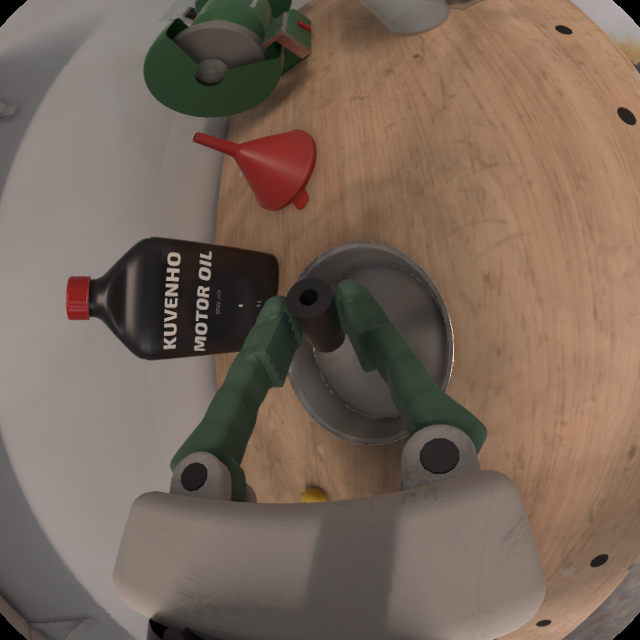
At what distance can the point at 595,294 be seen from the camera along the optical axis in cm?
10.0

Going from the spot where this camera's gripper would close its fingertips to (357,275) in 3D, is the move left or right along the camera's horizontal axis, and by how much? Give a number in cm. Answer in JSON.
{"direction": "right", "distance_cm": 3.2}

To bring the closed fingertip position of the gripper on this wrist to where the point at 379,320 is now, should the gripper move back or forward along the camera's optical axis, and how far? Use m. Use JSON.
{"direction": "back", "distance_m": 0.033}

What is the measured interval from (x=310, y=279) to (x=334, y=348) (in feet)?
0.149

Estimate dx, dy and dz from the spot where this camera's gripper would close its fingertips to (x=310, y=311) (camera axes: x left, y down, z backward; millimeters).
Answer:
(3, 0, 21)

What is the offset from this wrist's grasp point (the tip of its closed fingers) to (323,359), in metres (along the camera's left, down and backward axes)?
(-0.004, 0.040, -0.106)

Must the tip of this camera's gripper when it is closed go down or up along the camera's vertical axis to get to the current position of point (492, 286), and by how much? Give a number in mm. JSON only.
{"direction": "up", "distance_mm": 19}

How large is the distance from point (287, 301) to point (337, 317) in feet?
0.086

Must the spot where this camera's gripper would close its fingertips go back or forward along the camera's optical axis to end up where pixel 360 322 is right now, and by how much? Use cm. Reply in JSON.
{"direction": "back", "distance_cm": 3.5}

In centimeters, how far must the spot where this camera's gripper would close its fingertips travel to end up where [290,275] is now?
16.2

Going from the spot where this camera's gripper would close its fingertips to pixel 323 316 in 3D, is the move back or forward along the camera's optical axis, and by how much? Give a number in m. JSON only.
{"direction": "back", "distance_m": 0.021}

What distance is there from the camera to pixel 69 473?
0.214m

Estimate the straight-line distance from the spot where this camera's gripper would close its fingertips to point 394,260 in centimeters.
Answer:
7.8

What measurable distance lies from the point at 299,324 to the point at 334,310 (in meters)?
0.018

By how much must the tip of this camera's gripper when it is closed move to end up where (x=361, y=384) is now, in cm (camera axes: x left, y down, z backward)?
(-3.6, 5.8, -7.8)

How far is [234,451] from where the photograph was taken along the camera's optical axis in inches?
3.05

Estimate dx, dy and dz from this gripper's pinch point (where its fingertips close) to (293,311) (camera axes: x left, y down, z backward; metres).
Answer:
(0.011, 0.000, 0.020)

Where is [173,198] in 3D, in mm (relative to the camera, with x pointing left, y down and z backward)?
(248, -206, -362)

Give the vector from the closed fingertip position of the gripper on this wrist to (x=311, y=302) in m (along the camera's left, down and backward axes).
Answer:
(0.003, -0.005, 0.006)

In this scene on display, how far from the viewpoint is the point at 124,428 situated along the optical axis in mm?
301
